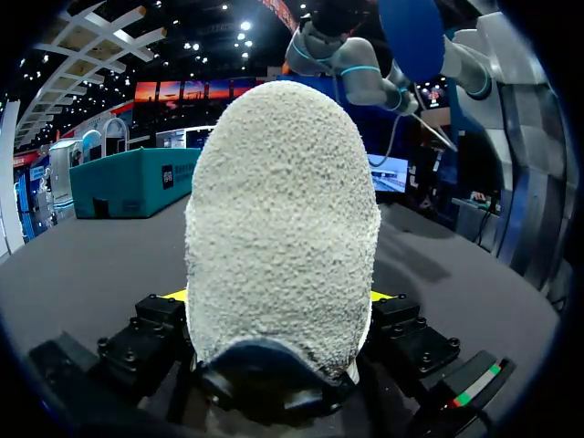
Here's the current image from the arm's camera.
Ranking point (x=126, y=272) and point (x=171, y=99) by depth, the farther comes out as point (x=171, y=99).
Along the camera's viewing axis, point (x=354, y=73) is 0.32 m out.
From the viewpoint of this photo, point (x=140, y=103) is 3.69 m away.
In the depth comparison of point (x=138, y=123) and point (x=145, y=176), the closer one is point (x=145, y=176).
